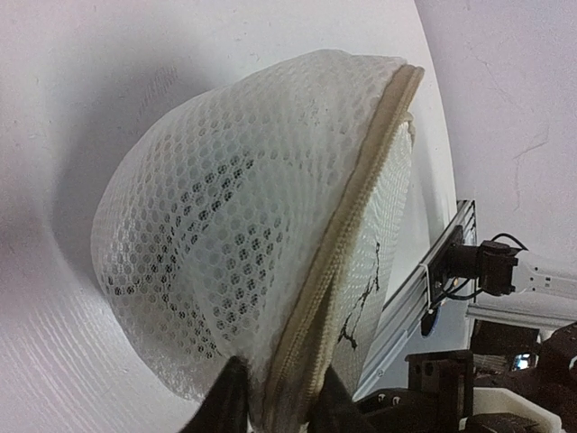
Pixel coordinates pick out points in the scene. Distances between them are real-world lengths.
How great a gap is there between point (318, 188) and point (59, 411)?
0.22 meters

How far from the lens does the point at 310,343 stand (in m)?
0.07

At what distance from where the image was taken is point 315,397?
7.1 cm

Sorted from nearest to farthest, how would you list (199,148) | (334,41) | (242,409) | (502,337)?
(242,409) < (199,148) < (334,41) < (502,337)

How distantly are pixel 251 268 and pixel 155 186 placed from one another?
50 mm

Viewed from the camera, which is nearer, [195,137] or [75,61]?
[195,137]

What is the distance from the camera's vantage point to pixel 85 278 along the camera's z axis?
0.16 meters

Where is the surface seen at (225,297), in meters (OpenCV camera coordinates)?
(-0.017, 0.027, 0.094)

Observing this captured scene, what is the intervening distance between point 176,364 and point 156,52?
195 millimetres

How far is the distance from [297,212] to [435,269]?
1.551ft

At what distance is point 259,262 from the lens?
0.294 feet

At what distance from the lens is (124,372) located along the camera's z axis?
0.570ft

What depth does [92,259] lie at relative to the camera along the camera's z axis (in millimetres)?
156

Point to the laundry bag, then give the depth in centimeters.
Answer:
(235,207), 9.4 centimeters

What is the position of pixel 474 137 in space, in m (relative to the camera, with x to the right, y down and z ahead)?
(0.417, -0.160, 0.561)

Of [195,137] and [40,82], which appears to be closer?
[195,137]

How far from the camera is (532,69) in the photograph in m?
0.42

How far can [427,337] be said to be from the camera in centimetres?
49.9
